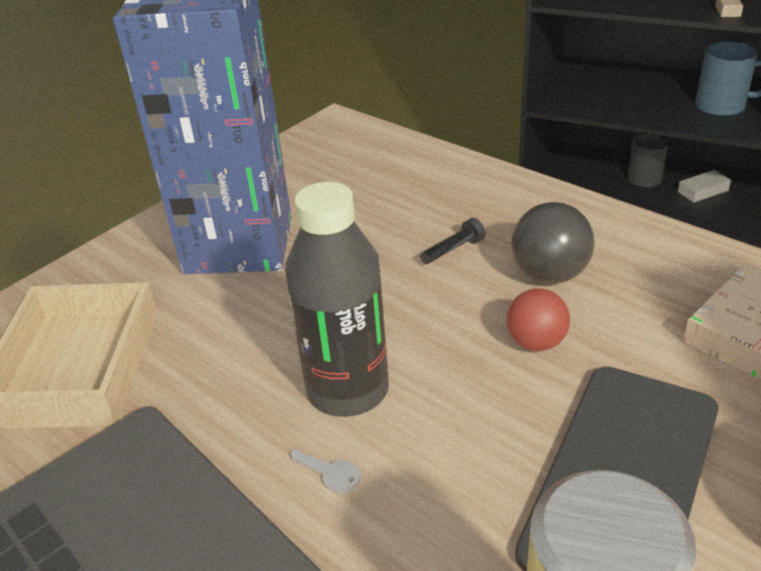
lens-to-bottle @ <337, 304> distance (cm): 44
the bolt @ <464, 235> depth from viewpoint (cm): 61
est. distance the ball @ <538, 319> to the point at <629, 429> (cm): 8
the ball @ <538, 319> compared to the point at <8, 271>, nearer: ball @ <538, 319>
